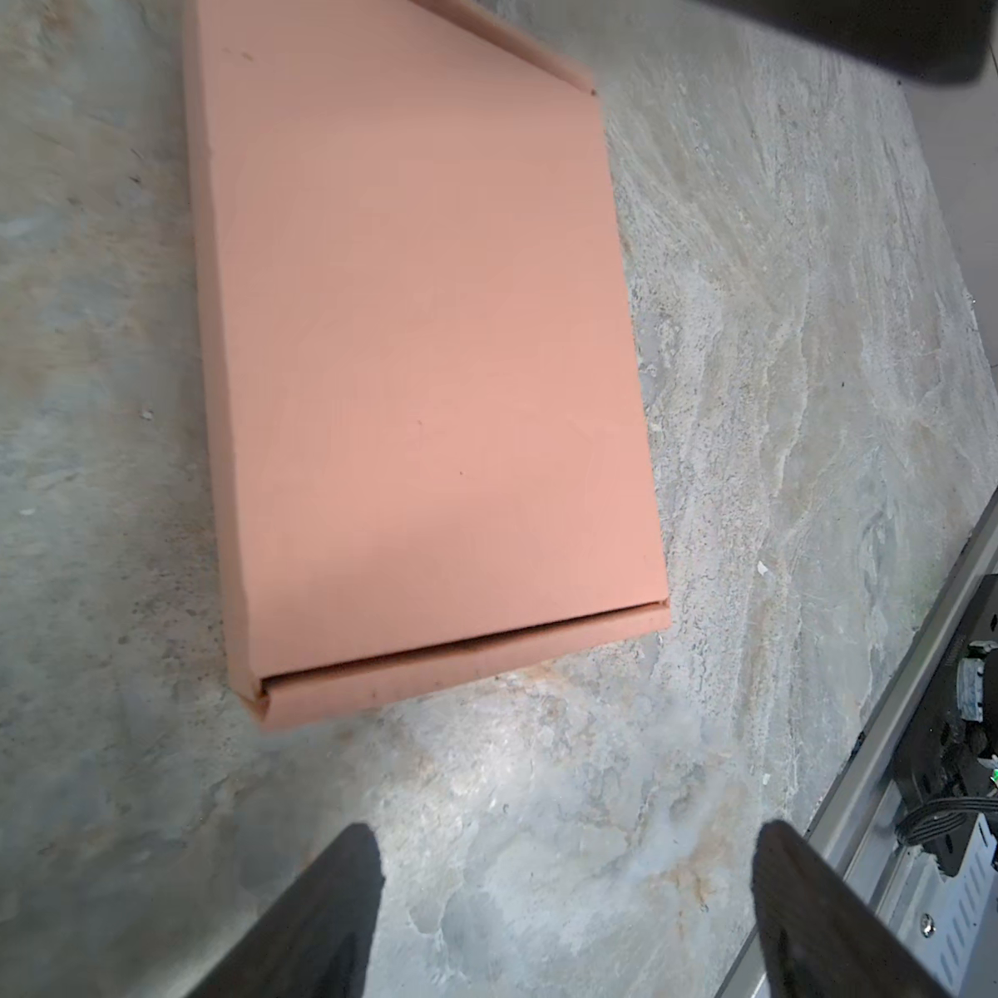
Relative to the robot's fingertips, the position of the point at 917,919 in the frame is lower.
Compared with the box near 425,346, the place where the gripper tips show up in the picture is lower.
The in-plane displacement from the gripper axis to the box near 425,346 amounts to 3 cm to the left and 7 cm up.
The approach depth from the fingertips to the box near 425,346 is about 6 cm.
